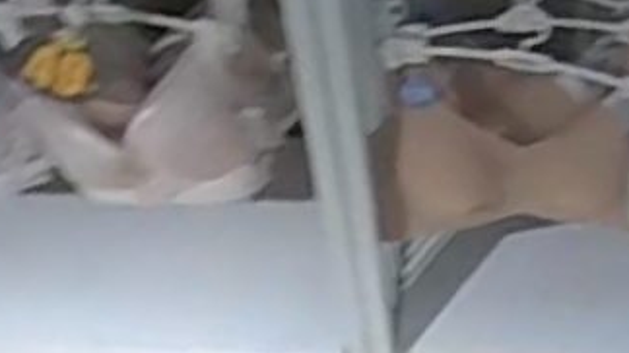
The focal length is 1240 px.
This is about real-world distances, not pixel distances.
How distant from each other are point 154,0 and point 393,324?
457 millimetres

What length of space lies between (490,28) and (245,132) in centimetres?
27.7

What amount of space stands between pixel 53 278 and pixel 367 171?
52.7 cm

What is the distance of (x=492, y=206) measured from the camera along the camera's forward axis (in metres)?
1.33

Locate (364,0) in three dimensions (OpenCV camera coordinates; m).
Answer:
(0.061, -0.213, 1.509)

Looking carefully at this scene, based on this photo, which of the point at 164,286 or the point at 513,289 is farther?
the point at 164,286

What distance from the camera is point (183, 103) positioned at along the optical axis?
125.6 cm

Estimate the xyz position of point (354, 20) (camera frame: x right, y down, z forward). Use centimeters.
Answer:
(3.6, -14.0, 111.4)

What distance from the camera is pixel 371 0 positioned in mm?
1505

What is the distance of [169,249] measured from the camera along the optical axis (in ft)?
5.12

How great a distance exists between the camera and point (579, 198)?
1267mm

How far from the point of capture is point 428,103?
1.23 metres

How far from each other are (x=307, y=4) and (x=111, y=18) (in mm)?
223

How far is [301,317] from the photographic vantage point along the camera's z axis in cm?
156.5

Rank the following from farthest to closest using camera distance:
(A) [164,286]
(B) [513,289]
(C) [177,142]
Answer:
(A) [164,286]
(B) [513,289]
(C) [177,142]

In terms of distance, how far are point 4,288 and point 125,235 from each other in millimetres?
166

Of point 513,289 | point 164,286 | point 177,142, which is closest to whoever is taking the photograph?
point 177,142

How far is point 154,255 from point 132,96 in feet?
1.11

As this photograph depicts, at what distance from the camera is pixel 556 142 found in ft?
4.12

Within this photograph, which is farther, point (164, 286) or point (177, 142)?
point (164, 286)

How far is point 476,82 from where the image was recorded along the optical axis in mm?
1250

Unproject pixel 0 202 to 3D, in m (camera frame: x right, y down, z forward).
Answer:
(-0.375, 0.032, 1.519)
